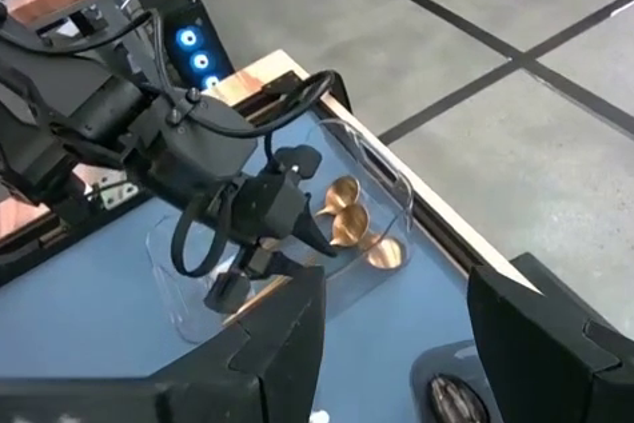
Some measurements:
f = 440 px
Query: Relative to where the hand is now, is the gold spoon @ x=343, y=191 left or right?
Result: left
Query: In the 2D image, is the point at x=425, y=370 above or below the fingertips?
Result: below
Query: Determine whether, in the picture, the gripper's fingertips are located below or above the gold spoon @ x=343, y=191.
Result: below
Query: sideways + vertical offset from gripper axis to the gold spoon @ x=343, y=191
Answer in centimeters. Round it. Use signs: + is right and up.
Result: (-4, -11)
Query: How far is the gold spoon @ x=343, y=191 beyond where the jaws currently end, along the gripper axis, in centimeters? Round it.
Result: 42
